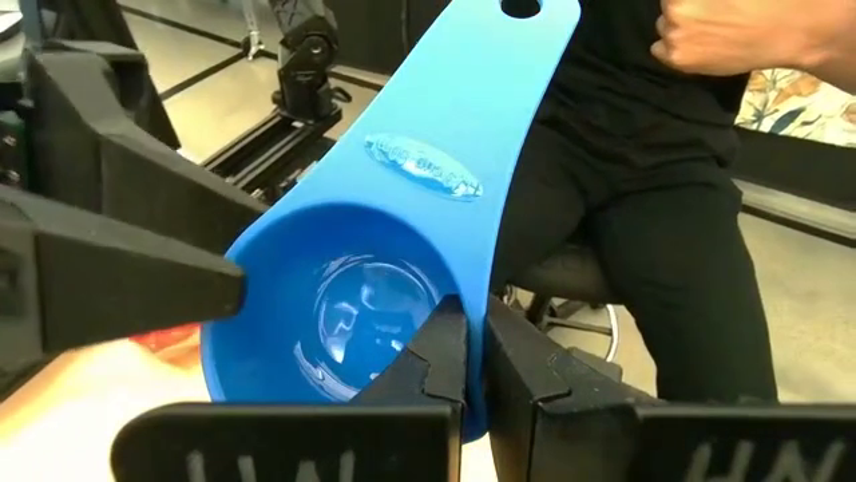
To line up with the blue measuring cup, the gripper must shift left.
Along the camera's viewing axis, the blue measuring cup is 4.6 in out.
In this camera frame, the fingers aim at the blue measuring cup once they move up.
